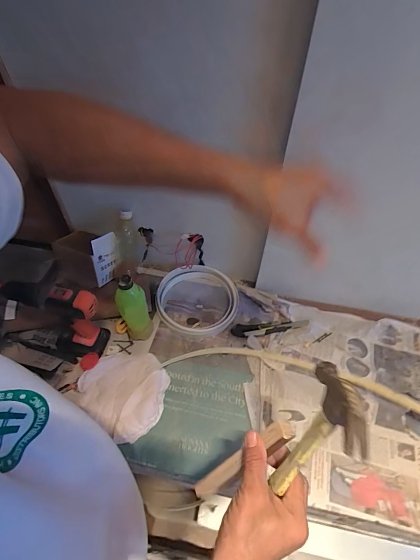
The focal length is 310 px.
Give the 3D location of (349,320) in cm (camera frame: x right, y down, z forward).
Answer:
(36.6, 10.8, 81.9)

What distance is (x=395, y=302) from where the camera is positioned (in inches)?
31.84

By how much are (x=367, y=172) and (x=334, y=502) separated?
627 mm

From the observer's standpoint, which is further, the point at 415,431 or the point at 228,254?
the point at 228,254

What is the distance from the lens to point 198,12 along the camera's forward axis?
37.5cm

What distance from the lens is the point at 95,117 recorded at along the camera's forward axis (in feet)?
0.99

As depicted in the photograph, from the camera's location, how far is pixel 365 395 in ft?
2.25

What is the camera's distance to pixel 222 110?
676 millimetres

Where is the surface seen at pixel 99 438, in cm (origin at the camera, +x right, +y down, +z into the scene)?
(-11.9, 17.1, 33.5)

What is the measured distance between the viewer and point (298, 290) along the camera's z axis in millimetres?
859

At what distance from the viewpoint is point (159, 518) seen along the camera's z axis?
1.16 meters

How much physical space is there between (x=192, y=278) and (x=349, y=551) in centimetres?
102.4

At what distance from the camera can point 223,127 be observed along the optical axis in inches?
29.07

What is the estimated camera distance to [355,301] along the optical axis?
0.84 m

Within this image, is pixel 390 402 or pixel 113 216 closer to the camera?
pixel 390 402

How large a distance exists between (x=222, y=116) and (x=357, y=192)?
0.34 m

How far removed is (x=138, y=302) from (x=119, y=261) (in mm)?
243

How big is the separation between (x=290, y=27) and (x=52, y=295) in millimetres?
611

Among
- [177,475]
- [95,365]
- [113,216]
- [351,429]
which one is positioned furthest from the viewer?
[113,216]

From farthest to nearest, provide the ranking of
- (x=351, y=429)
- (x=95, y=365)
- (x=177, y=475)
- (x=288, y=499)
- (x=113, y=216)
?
(x=113, y=216) > (x=95, y=365) > (x=177, y=475) > (x=288, y=499) > (x=351, y=429)

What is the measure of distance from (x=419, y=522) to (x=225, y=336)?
1.667 feet

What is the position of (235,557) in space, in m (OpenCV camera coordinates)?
(0.025, 0.272, 0.305)
